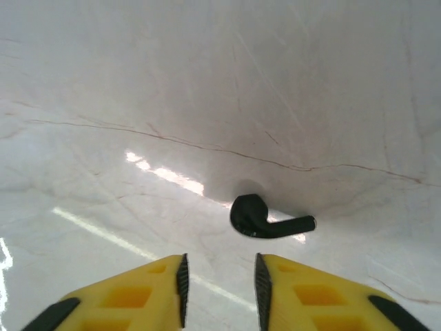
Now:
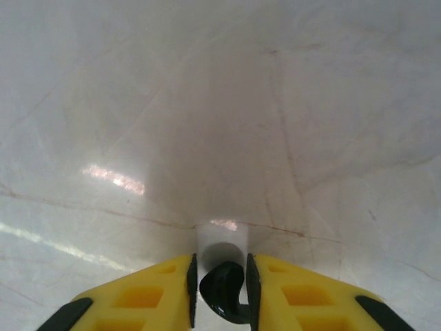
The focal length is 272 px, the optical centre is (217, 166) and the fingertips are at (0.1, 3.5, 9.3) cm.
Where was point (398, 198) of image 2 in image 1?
out of view
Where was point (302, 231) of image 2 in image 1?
[420, 177]
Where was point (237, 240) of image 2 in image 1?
[350, 184]
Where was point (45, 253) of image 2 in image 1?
[176, 191]
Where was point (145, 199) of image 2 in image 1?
[269, 142]
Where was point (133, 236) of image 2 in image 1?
[253, 177]
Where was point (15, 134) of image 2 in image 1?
[171, 85]
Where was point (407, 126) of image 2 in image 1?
out of view
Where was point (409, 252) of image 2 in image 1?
out of view
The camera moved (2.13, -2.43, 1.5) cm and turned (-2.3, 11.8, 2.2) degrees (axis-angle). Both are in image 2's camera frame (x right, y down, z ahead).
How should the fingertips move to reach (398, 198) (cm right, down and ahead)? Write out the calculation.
Same point in image 1: out of view, so can't triangulate
Depth by eye ≈ 8.4 cm
Right of the camera = (x - centre x) * depth / focal length = (398 - 217) * 8.4 / 272 = 5.6 cm
Down from the camera = (y - centre y) * depth / focal length = (198 - 166) * 8.4 / 272 = 1.0 cm
From the fingertips = (right, down, depth) - fingertips = (5.6, 1.0, 8.4) - (0.1, 3.5, 9.3) = (5.5, -2.5, -0.9) cm
Between the fingers? no
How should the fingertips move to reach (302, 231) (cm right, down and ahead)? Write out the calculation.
Same point in image 1: (420, 177)
Lens distortion: small
With the camera's turn undone = (420, 177) rotated by (2.3, -11.8, -2.2) degrees = (343, 160)
Parallax in y = 160 - 231 = -71 px
Pixels from centre = 160 - 166 = -6 px
Depth = (focal length * move down - pixels from centre * move ahead) / parallax = (272 * (-2.43) - (-6) * 1.5) / (-71) = (-660.96 - (-9)) / (-71) = -651.96 / (-71) = 9.2 cm
Right of the camera = (x - centre x) * depth / focal length = (302 - 217) * 9.2 / 272 = 2.9 cm
Down from the camera = (y - centre y) * depth / focal length = (231 - 166) * 9.2 / 272 = 2.2 cm
From the fingertips = (right, down, depth) - fingertips = (2.9, 2.2, 9.2) - (0.1, 3.5, 9.3) = (2.8, -1.3, -0.1) cm
Between the fingers? maybe
